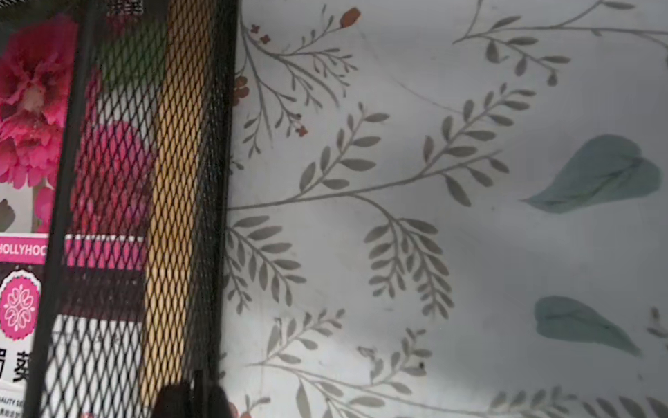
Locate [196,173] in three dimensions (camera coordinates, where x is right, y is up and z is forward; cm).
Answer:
(-4.8, 1.1, 15.8)

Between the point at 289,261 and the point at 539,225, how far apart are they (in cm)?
7.6

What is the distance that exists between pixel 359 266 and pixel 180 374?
0.225ft

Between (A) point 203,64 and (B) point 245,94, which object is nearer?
(A) point 203,64

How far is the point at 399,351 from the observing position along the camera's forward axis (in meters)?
0.163

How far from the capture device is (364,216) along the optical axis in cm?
16.9

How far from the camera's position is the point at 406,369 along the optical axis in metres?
0.162

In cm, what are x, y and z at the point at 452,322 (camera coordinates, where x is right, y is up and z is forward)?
(3.3, -3.1, 16.2)

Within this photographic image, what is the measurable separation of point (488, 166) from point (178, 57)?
10.8cm

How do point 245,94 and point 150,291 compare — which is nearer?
point 150,291

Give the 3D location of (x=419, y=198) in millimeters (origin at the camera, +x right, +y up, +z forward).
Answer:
(25, 4, 168)

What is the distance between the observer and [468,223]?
0.165m

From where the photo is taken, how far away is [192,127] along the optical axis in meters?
0.156

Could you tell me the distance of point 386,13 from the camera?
6.98 inches

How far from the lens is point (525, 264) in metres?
0.162

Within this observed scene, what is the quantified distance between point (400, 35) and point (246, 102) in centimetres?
6.0

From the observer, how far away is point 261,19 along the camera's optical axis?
18.4 cm

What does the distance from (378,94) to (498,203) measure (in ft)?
0.162

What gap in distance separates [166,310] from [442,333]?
8.7cm

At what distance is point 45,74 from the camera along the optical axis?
0.175m
